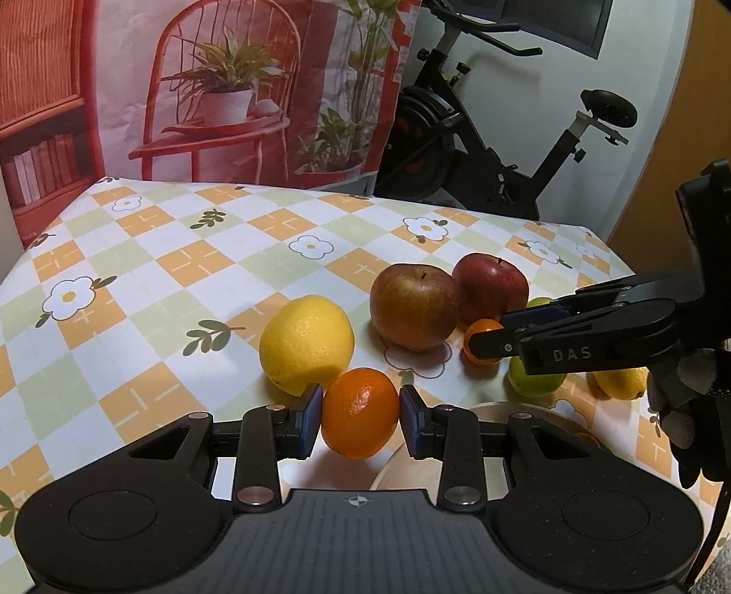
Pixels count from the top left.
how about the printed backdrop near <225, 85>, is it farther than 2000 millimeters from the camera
No

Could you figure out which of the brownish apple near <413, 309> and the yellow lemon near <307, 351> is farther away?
brownish apple

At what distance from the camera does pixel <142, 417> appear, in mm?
174

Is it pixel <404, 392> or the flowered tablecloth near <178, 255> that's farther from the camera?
flowered tablecloth near <178, 255>

